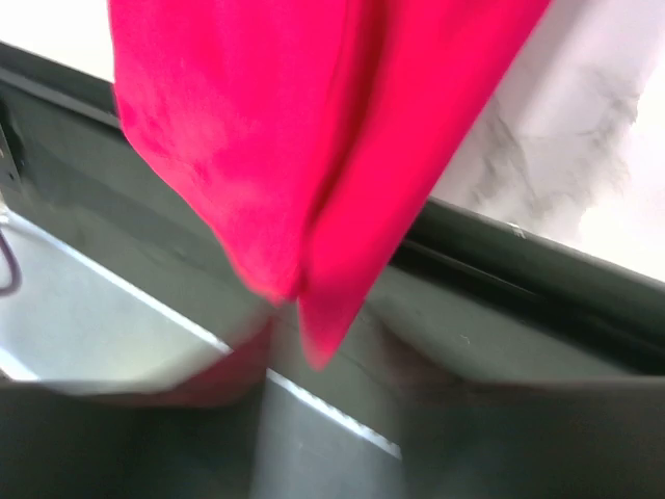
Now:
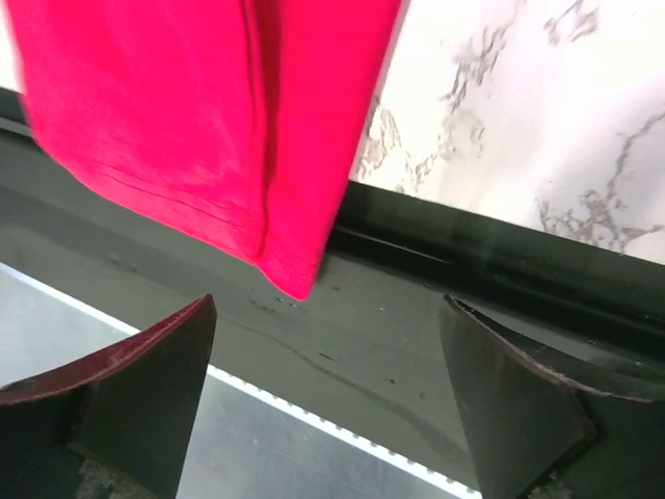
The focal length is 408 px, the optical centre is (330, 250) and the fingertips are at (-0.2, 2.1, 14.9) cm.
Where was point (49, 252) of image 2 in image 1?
[111, 237]
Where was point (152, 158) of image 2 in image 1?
[226, 167]
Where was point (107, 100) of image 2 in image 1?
[198, 99]
